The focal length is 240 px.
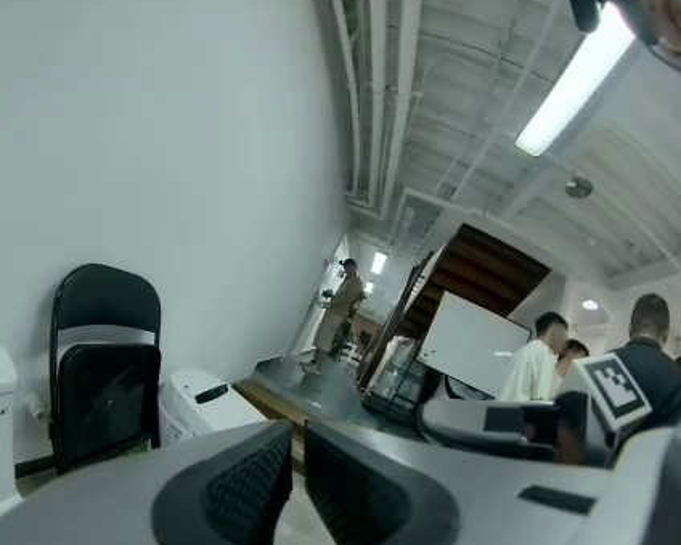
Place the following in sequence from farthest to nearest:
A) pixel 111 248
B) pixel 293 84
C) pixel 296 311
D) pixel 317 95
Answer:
pixel 296 311, pixel 317 95, pixel 293 84, pixel 111 248

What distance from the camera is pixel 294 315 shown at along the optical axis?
119.06 inches

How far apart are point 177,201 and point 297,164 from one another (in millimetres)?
1007

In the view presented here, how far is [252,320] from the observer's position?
190.4 cm

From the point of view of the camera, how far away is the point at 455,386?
115.10 inches

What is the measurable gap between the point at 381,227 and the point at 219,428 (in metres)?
3.621

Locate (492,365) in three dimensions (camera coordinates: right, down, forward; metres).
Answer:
(1.862, 1.067, 2.620)

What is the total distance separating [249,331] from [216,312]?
0.620 meters

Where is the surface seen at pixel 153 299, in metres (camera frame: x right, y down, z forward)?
(-0.747, 0.096, 0.793)

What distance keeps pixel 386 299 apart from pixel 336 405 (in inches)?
160.11

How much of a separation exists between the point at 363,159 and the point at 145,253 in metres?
2.265

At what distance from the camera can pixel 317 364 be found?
377.7 cm

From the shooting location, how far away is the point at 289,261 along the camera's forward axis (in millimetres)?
2184

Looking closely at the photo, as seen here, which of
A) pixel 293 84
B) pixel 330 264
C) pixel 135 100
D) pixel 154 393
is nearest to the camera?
pixel 135 100

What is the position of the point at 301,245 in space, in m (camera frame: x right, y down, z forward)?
(-0.371, -0.265, 2.295)

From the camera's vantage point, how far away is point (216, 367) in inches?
61.39

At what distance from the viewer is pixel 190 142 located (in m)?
0.760

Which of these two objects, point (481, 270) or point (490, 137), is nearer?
point (490, 137)

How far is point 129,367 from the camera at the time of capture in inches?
25.02

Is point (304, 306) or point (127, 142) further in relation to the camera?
point (304, 306)

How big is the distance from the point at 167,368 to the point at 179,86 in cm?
131.9

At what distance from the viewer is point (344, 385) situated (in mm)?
3827

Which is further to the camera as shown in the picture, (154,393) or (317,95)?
(317,95)
